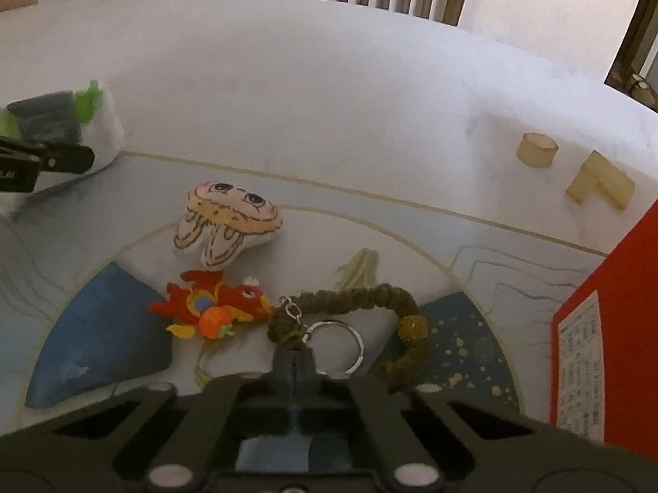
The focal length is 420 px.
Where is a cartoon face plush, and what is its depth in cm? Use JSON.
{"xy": [227, 222], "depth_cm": 19.9}
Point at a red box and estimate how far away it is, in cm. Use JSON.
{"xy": [633, 313], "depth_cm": 12.6}
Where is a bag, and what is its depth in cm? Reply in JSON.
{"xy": [52, 118], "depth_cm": 22.7}
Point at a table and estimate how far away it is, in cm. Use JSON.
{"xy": [305, 62], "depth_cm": 33.5}
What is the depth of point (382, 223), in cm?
23.9
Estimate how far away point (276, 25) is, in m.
0.379
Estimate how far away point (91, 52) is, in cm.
36.1
